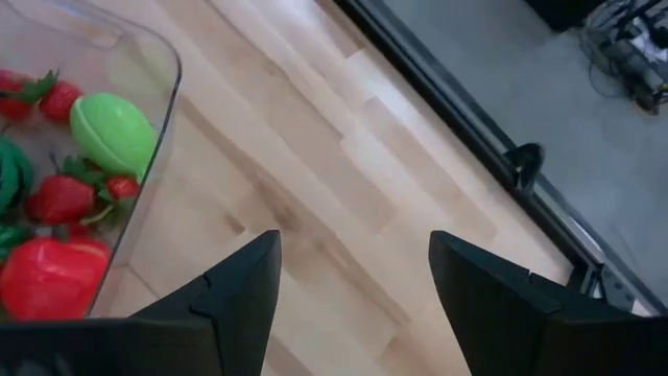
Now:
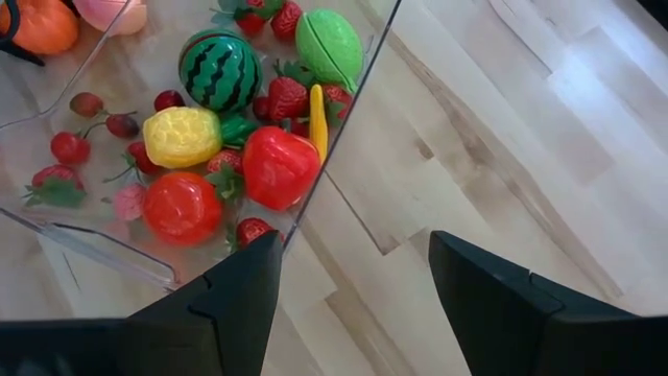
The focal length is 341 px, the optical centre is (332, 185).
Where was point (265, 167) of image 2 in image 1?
[33, 291]
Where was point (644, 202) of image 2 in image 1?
[420, 240]
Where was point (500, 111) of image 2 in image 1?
[303, 177]
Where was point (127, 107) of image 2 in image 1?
out of view
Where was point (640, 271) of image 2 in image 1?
[422, 298]
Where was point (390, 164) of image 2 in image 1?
[201, 245]
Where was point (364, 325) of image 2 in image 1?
out of view
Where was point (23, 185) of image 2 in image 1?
out of view
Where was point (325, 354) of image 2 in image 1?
out of view
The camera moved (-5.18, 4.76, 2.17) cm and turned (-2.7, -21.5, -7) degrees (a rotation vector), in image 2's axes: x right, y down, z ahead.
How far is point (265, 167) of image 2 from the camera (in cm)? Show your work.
Same point in image 1: (33, 291)
Lens distortion: small
With the camera's turn undone = (33, 291) rotated by (2.7, 21.5, 7) degrees = (204, 231)
Disparity in y = 231 - 167 = 64 px
Pixels from centre = 231 - 185 = 46 px
Depth = (focal length * move down - pixels from centre * move ahead) / disparity = (341 * 4.76 - 46 * 2.17) / 64 = (1623.16 - 99.82) / 64 = 1523.34 / 64 = 23.8 cm
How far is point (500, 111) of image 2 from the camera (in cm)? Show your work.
Same point in image 1: (303, 177)
Lens distortion: small
With the camera's turn undone = (303, 177) rotated by (2.7, 21.5, 7) degrees = (436, 165)
Disparity in x = 436 - 500 = -64 px
Pixels from centre = 436 - 332 = 104 px
Depth = (focal length * move right - pixels from centre * move ahead) / disparity = (341 * (-5.18) - 104 * 2.17) / (-64) = (-1766.38 - 225.68) / (-64) = -1992.06 / (-64) = 31.1 cm
